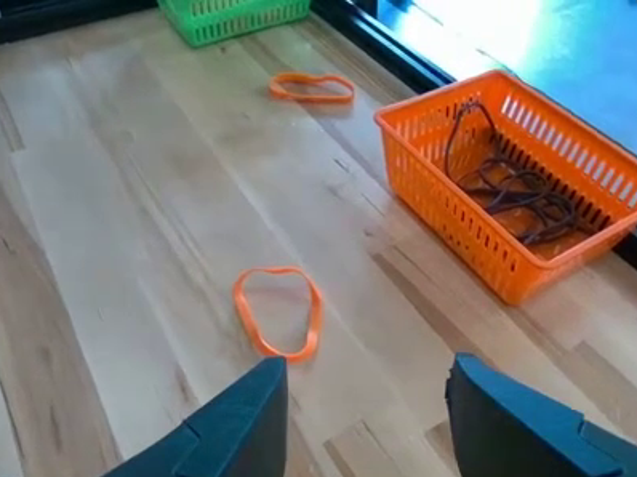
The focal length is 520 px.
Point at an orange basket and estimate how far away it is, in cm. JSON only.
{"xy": [524, 160], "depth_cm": 37.0}
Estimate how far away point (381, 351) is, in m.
0.29
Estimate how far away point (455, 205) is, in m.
0.30
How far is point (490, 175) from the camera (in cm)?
37.5
